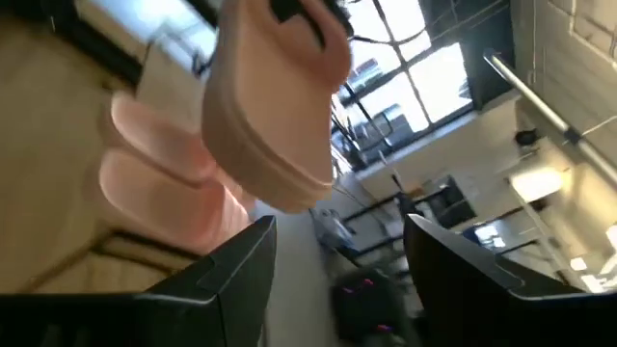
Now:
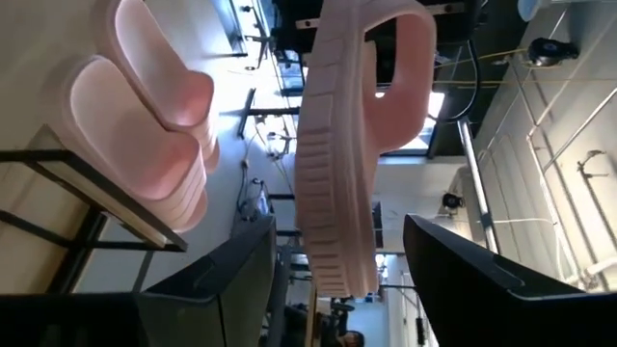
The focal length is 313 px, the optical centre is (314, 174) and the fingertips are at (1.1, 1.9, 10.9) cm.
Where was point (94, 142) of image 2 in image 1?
[133, 213]
